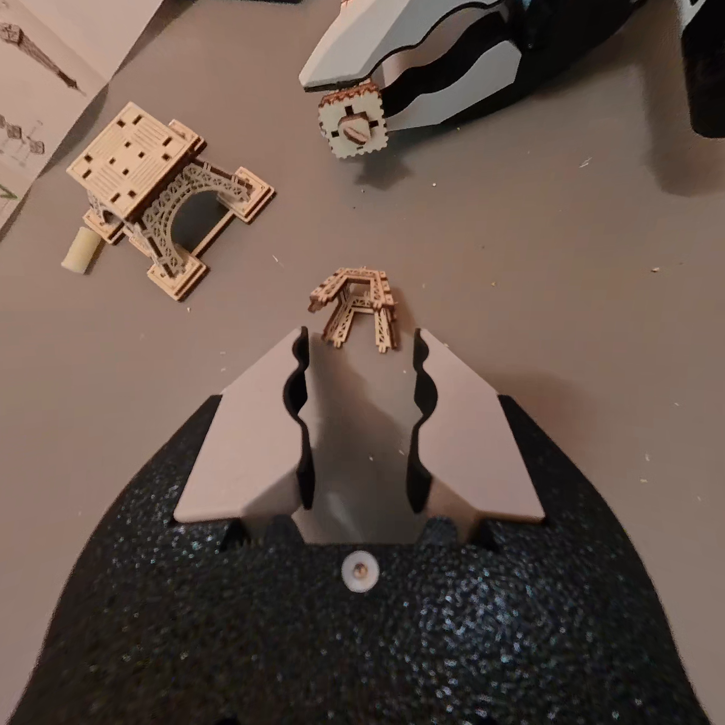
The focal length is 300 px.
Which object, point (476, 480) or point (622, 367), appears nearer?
point (476, 480)

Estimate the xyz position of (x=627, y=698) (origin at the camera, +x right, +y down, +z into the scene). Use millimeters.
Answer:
(33, 42, 38)

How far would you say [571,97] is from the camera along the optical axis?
0.168 m

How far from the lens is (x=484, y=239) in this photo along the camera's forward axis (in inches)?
6.32

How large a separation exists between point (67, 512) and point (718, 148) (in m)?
0.383

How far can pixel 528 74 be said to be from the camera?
0.513 ft

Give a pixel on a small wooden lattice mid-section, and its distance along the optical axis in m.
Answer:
(355, 308), 0.159 m

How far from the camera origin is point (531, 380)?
5.77 inches

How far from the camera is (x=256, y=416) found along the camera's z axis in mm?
86

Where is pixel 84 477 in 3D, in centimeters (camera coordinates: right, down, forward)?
(-14.6, 6.0, 16.0)

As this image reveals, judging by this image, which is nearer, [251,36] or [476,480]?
[476,480]

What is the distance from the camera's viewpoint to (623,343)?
14.5 cm

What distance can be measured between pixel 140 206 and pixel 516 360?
193 millimetres

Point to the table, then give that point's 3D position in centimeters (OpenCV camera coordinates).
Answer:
[549,274], at (9.5, -4.5, 15.4)

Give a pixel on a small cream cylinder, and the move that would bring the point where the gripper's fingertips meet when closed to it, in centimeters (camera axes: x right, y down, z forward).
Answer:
[80, 249], offset (-16.1, -5.0, 2.1)

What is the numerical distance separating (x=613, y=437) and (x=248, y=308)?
190 millimetres

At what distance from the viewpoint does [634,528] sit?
0.132 metres

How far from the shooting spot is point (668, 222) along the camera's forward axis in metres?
0.152

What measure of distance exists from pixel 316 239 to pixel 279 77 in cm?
11.3

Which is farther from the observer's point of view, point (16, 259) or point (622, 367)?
point (16, 259)
